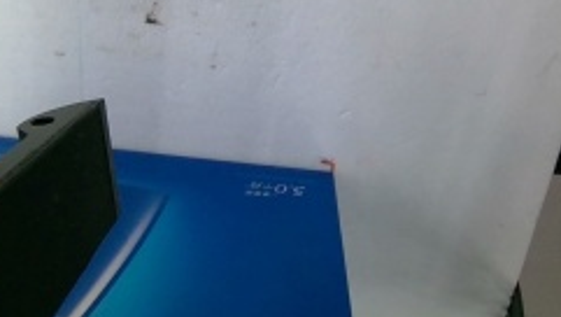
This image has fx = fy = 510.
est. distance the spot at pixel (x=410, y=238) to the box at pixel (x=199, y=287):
0.179 metres
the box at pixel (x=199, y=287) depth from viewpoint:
0.212 metres
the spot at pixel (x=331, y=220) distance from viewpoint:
0.268 metres
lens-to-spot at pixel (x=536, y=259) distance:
1.188 metres
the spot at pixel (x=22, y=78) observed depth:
0.300 metres
